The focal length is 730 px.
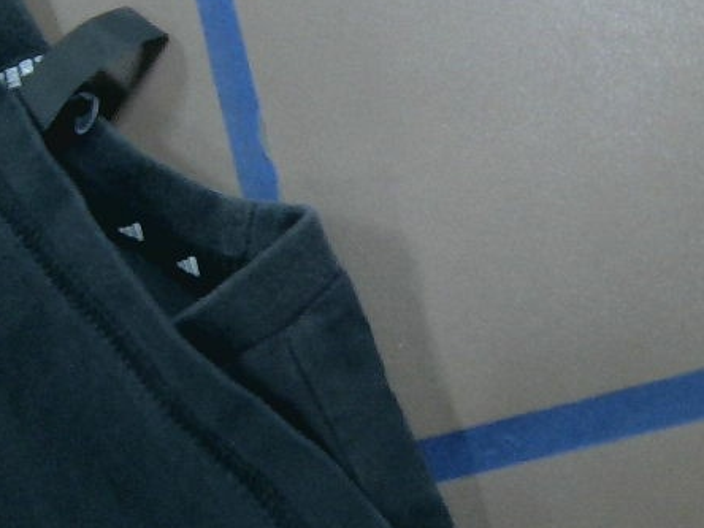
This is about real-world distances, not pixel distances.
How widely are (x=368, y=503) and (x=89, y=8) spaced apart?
0.493 feet

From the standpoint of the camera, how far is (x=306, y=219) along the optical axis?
162mm

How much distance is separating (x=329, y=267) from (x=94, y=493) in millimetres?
74

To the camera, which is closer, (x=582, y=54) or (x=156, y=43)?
(x=582, y=54)

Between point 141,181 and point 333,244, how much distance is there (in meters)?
0.05

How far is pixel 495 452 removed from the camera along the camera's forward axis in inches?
6.35

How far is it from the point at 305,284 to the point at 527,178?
0.06m

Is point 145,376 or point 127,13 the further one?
point 127,13

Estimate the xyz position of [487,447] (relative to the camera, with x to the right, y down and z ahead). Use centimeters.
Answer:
(3.0, 4.0, 16.2)

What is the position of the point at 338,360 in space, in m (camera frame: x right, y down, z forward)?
(-0.003, 0.021, 0.160)

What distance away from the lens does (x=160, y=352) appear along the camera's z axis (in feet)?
0.54

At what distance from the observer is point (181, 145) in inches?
7.47

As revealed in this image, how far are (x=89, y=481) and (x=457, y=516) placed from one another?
0.272ft

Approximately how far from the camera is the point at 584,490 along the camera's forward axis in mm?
156

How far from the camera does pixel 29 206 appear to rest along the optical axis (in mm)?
181

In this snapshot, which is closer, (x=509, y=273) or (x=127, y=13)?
(x=509, y=273)

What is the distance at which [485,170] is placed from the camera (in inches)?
6.72

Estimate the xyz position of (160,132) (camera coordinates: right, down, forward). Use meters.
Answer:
(-0.050, -0.034, 0.192)

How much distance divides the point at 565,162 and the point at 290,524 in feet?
0.33

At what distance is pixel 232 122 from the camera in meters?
0.19

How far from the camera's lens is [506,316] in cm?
16.5
